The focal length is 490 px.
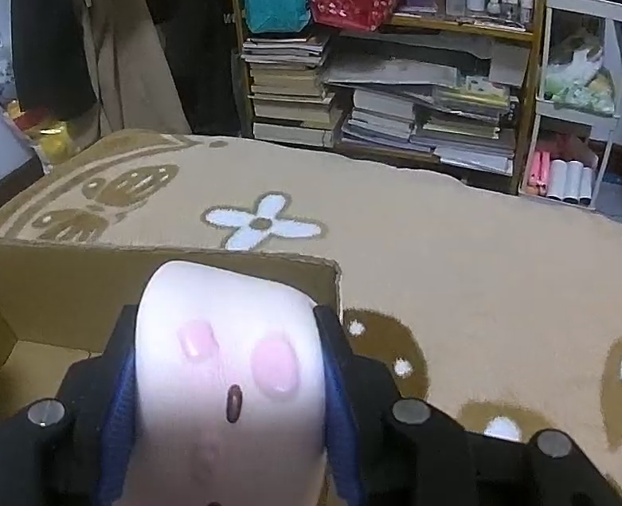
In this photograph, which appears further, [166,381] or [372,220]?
[372,220]

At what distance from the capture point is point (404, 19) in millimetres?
938

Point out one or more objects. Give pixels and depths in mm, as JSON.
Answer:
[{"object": "white marshmallow-like toy", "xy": [230, 406], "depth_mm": 95}]

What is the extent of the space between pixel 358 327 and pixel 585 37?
0.976 meters

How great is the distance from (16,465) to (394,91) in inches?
43.93

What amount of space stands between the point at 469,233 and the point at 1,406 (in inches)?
16.10

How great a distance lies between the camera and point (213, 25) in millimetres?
1120

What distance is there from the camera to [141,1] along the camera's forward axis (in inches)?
37.94

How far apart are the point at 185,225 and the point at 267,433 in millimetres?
379

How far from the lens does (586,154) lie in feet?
3.530

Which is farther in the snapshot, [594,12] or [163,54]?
[163,54]

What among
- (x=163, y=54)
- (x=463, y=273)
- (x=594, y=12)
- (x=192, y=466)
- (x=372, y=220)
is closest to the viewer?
(x=192, y=466)

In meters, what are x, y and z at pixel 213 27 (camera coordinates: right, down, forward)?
(-0.232, -0.563, 1.122)

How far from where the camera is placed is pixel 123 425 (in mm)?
85

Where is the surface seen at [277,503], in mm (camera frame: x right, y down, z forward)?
(-5, 53, 95)

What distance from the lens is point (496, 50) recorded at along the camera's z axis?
3.209ft

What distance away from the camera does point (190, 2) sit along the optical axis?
107.3 cm

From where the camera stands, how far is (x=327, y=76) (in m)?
1.080
